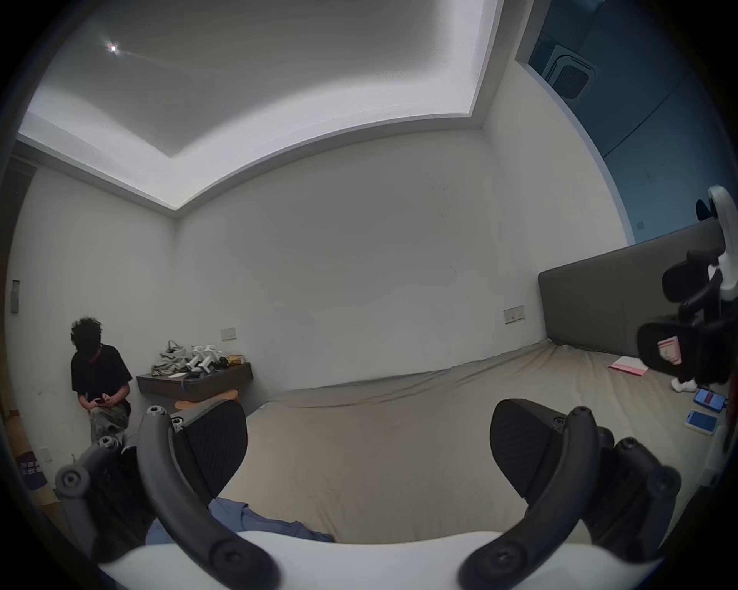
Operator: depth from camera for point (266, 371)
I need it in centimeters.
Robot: 151.3
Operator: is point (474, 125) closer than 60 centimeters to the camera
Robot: No
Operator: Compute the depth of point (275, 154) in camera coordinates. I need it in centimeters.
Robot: 146.8
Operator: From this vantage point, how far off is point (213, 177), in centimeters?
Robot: 162.5
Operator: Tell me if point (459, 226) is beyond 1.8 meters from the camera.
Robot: No
